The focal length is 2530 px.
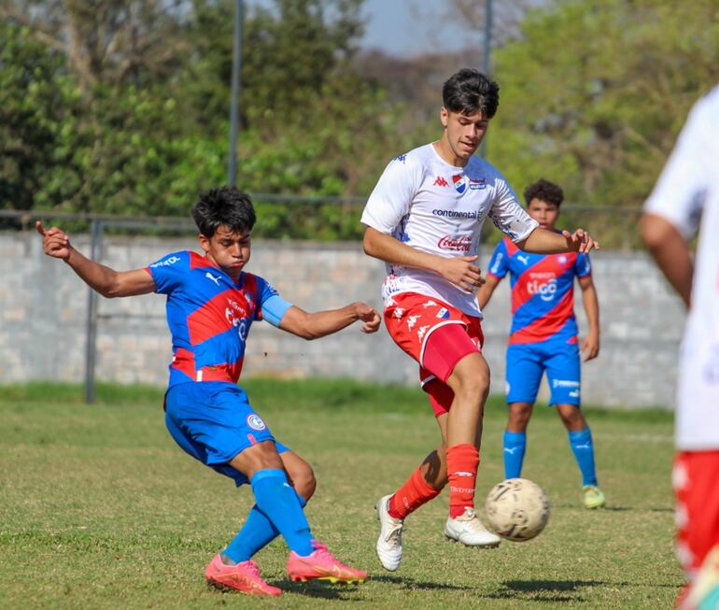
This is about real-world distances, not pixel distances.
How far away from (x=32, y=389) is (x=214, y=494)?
16790 mm

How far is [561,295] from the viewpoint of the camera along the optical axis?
19344 millimetres

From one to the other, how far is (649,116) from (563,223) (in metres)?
25.1

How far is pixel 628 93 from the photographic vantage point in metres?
59.7

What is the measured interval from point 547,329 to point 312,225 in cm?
2007

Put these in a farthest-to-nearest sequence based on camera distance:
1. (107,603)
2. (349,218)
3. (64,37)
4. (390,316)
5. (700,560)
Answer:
(64,37) > (349,218) > (390,316) > (107,603) > (700,560)

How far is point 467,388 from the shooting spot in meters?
11.3

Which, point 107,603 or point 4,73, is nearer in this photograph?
point 107,603

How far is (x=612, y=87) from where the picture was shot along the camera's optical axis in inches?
2611

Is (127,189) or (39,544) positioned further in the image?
(127,189)

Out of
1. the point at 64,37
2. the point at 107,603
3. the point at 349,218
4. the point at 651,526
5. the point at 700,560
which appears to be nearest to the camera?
the point at 700,560

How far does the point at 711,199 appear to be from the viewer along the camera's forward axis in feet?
19.9

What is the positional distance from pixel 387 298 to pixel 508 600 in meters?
1.93

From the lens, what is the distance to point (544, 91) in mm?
66250

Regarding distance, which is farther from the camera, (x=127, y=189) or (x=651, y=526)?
(x=127, y=189)

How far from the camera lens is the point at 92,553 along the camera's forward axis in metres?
12.4

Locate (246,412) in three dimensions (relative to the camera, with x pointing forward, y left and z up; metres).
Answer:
(10.72, 0.48, -0.45)

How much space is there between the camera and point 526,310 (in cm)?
1942

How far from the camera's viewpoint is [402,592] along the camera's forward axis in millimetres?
11133

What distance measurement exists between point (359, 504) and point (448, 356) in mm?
6007

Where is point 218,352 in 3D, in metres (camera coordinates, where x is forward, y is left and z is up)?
(11.04, 0.61, -0.21)

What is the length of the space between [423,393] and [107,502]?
19.1 meters

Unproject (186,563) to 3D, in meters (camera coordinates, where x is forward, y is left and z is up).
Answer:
(12.09, 0.83, -1.24)
